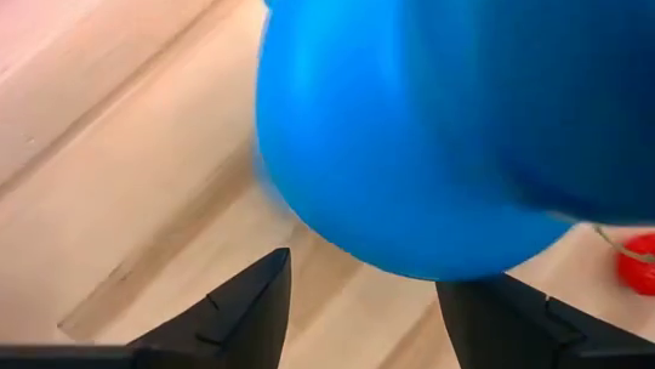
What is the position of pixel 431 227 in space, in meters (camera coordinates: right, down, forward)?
(0.020, 0.008, 0.074)

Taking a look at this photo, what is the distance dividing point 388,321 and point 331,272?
0.042 meters

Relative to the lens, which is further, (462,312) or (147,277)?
(147,277)

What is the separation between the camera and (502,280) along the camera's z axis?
83mm

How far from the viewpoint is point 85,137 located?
0.175 metres

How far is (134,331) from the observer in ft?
0.591

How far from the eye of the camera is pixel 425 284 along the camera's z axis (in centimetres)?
21.2

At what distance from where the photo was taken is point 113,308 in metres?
0.178

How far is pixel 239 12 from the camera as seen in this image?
0.619ft

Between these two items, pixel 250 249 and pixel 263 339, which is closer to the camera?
pixel 263 339

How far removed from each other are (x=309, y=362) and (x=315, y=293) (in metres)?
0.036

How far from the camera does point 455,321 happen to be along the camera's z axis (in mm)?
93

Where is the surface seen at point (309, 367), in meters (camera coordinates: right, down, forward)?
(-0.009, 0.094, 0.199)

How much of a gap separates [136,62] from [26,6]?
48mm

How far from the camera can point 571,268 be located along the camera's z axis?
23.3 cm

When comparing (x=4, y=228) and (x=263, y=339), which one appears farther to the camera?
(x=4, y=228)

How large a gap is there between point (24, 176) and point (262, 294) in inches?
6.04

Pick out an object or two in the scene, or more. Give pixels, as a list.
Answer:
- bottle (449, 115)
